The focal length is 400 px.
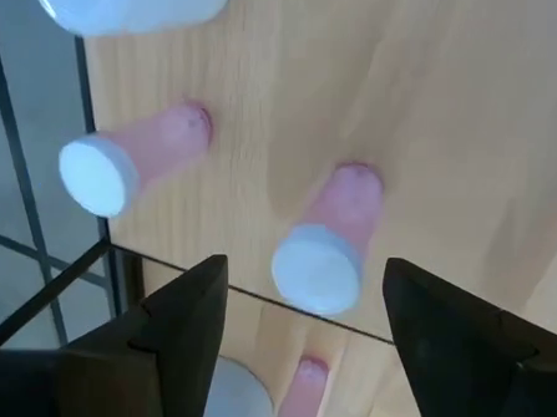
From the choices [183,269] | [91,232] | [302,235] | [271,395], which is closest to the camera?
[302,235]

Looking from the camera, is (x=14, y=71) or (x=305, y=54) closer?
(x=305, y=54)

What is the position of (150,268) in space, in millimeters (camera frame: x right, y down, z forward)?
(-99, 46, 309)

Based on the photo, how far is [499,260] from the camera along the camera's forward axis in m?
0.16

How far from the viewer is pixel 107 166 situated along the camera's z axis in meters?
0.13

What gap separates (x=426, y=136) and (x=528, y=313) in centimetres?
13.3

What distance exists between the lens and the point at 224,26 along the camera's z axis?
153 millimetres

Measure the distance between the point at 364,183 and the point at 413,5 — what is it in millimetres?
61

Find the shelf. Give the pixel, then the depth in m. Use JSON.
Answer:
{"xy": [467, 116], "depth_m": 0.139}

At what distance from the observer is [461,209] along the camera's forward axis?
0.510 feet

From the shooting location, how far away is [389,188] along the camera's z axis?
6.35 inches

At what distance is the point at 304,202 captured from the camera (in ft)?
0.58

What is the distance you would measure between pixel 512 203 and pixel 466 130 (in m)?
0.03

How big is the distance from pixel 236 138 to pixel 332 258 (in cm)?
8.5

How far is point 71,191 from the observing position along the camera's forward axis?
0.14m

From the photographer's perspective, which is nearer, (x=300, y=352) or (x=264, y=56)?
(x=264, y=56)

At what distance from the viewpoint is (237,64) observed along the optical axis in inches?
6.22

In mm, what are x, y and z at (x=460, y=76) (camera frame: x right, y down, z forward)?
(60, -44, 134)
